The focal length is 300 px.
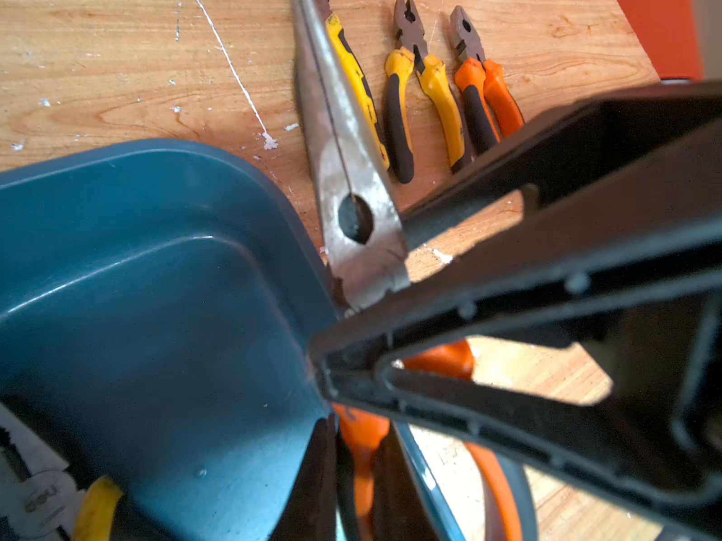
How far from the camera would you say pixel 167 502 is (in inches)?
5.46

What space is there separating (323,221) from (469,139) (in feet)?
0.702

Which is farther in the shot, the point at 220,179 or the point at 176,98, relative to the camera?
the point at 176,98

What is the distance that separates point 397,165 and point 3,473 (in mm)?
242

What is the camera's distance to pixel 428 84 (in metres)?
0.251

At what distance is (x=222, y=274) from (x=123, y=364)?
60 mm

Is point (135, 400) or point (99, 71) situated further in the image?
point (99, 71)

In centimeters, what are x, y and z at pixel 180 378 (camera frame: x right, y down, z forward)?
(-9.1, 5.1, 15.1)

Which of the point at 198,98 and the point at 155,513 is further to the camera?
the point at 198,98

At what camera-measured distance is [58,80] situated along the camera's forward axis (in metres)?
0.164

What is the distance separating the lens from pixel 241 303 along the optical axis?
0.168m

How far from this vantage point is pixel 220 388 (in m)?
0.156

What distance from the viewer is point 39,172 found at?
0.315 feet

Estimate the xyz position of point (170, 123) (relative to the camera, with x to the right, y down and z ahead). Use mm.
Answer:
(-118, -85, 180)

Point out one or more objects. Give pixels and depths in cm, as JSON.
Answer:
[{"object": "storage box", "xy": [124, 281], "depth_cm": 15.1}]

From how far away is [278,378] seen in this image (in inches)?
6.54

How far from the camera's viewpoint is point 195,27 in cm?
20.1
